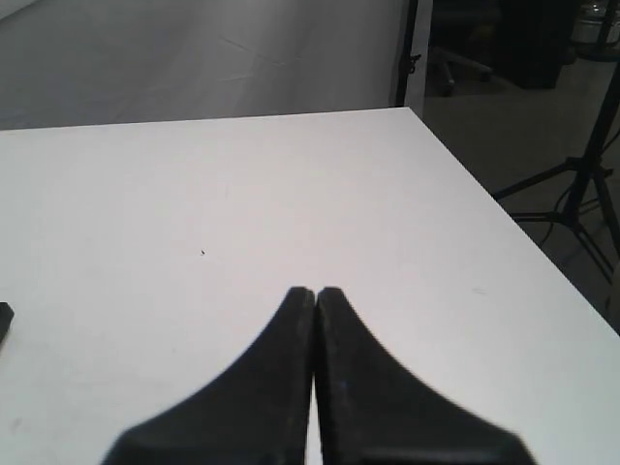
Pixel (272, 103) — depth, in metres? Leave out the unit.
1.115

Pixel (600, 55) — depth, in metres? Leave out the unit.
2.977

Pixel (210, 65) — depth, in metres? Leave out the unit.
1.037

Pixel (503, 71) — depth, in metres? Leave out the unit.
2.795

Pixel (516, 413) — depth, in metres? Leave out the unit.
0.297

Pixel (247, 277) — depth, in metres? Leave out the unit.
0.394

